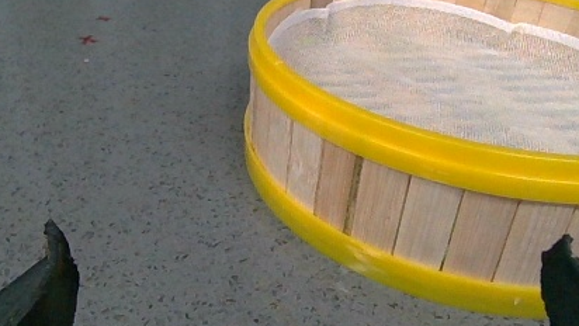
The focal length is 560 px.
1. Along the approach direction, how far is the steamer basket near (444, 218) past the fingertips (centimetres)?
Something like 7.7 centimetres.
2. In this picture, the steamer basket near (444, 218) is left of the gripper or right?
Right!
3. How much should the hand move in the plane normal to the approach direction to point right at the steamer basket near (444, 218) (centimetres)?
You'd move 5.7 centimetres right and 4.7 centimetres down.
